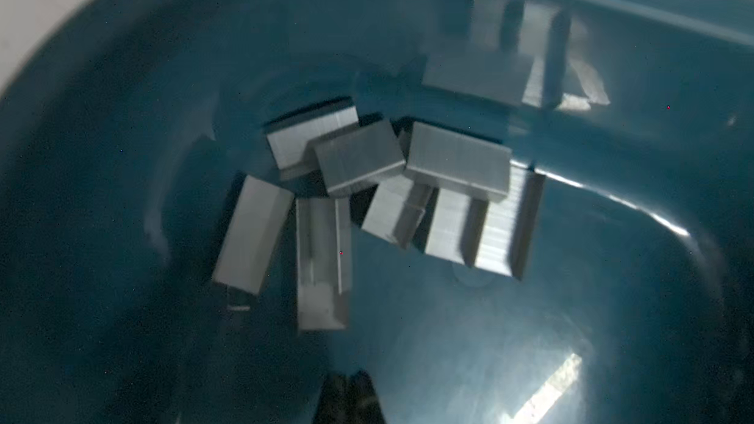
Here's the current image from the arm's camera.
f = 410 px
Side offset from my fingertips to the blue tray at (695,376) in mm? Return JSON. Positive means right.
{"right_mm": 91}

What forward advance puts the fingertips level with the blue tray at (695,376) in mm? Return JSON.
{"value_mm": 9}

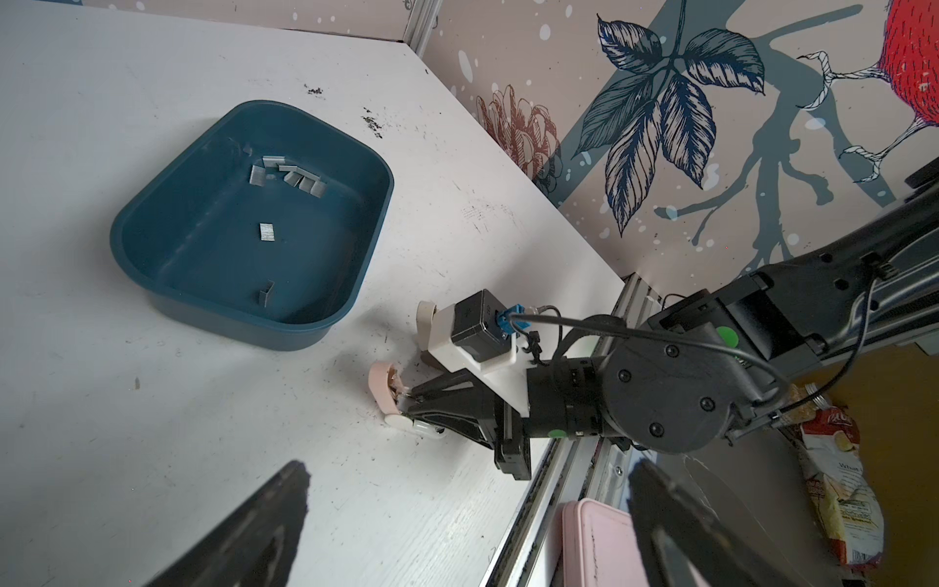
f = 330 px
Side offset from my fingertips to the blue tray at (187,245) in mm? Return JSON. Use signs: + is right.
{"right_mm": -244}

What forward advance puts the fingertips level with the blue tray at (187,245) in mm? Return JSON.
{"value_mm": 218}

